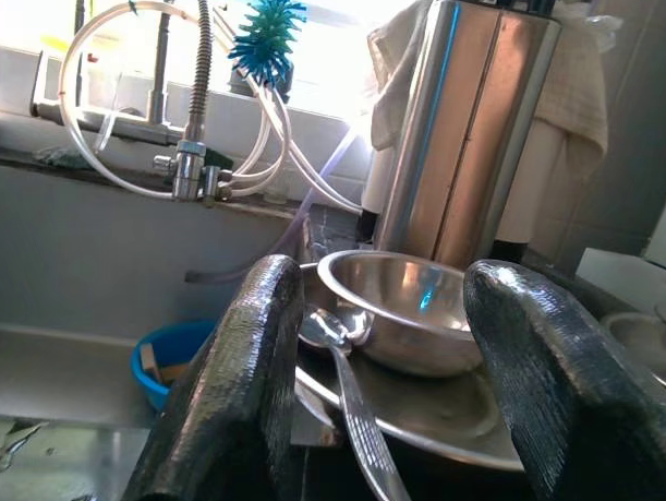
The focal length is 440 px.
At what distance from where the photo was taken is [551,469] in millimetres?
66

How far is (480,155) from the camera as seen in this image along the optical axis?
37.4 cm

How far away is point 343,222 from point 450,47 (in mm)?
230

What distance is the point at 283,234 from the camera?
560 mm

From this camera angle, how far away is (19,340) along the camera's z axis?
0.567m

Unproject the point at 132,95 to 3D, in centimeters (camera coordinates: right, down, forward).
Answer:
(-26.0, -20.1, 56.4)

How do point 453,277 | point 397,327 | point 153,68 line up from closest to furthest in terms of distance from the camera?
point 397,327
point 453,277
point 153,68

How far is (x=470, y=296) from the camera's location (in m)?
0.098

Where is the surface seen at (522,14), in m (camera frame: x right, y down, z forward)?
(0.155, -0.193, 0.354)

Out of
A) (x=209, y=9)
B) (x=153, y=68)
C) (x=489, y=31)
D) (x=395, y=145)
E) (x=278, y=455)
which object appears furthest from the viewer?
(x=153, y=68)

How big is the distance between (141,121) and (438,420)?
1.603ft

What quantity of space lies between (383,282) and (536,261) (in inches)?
13.64

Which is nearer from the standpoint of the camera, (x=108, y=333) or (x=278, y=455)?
(x=278, y=455)

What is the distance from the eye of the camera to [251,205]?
0.562 meters

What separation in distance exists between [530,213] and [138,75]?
1.682 ft

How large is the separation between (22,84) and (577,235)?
2.662 ft

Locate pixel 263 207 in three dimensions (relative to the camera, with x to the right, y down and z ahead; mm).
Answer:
(-90, -55, 564)

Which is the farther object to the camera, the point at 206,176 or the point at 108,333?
the point at 108,333

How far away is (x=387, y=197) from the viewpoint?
0.405m

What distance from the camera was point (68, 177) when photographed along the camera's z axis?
0.525 m

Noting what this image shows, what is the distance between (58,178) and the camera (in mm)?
526

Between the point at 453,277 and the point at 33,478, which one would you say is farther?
the point at 453,277

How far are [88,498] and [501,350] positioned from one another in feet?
0.412
